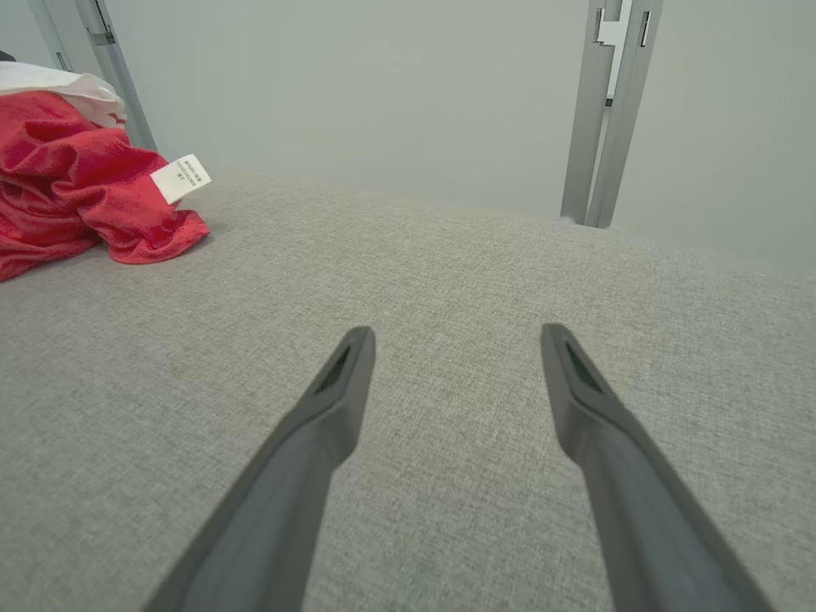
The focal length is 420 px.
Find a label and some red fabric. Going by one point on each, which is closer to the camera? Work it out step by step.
Label: at (183, 177), depth ≈ 28.5 cm
Red fabric: at (73, 196), depth ≈ 25.8 cm
Comparison: 25.8 < 28.5
Closer to the camera: red fabric
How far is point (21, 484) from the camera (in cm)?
14.9
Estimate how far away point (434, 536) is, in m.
0.13
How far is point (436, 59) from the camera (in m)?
0.60
